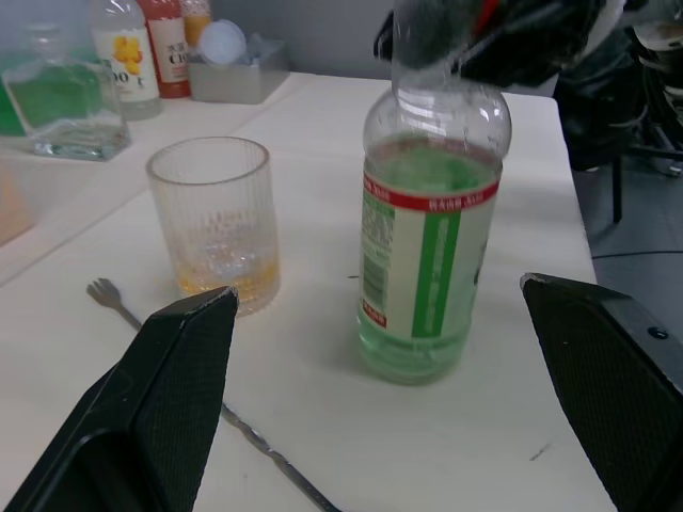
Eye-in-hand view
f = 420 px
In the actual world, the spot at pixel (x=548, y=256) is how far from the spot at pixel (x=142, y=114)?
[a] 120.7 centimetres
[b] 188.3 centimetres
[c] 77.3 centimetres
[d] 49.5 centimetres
d
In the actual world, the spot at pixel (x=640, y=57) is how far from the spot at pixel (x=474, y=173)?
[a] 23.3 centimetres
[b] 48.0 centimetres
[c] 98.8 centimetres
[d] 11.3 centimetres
a
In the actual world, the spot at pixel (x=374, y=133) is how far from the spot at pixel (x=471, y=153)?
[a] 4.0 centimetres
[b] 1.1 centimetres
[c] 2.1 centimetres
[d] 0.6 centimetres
a
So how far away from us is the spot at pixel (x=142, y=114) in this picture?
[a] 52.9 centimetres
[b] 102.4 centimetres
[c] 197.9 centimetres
a
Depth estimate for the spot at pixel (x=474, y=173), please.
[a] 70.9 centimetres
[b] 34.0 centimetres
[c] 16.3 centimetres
c
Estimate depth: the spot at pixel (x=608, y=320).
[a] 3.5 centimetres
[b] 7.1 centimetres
b
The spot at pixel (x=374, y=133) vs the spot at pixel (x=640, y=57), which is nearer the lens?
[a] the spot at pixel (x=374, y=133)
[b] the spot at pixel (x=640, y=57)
a
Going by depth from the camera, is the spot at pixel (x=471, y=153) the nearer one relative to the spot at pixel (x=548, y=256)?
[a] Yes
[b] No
a
